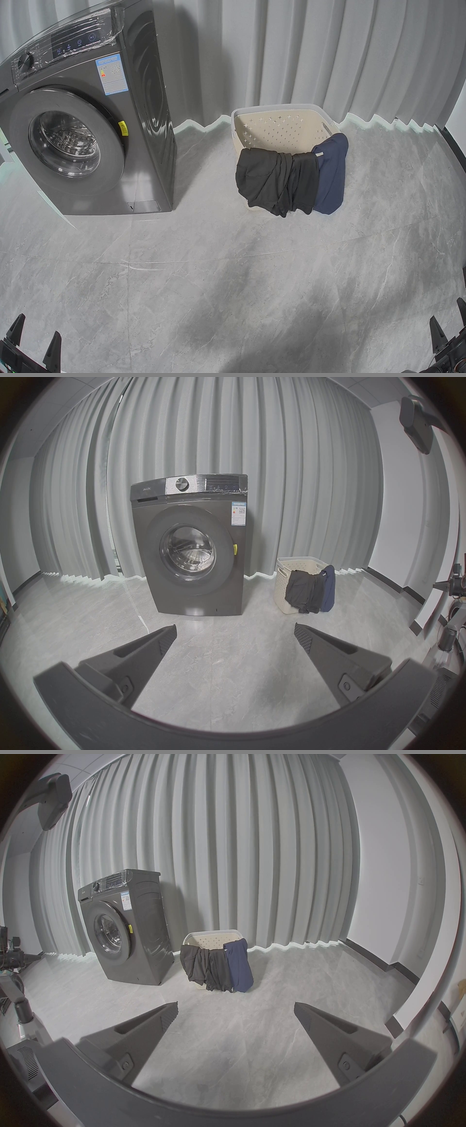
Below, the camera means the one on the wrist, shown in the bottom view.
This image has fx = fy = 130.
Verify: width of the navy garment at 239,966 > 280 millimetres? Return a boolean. False
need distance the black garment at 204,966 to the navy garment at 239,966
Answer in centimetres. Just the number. 21
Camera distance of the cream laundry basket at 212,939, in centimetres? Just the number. 97
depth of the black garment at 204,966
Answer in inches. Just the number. 28
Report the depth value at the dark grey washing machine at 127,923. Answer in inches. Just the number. 26
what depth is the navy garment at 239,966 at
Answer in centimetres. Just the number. 75
